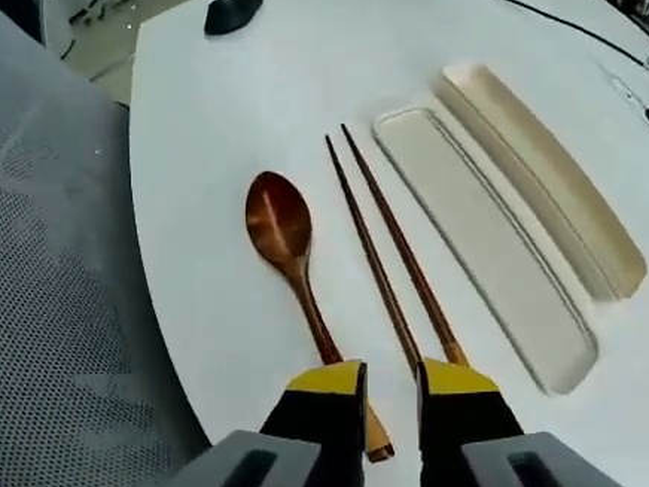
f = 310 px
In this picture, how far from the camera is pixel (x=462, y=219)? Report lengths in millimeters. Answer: 199 mm
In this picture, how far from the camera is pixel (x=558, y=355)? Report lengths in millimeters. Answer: 157 mm
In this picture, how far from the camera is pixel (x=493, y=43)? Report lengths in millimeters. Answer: 284 mm
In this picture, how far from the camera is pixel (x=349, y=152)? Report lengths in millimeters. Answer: 227 mm
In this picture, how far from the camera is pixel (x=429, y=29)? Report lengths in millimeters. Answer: 295 mm
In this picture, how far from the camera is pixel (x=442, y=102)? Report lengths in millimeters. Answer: 243 mm
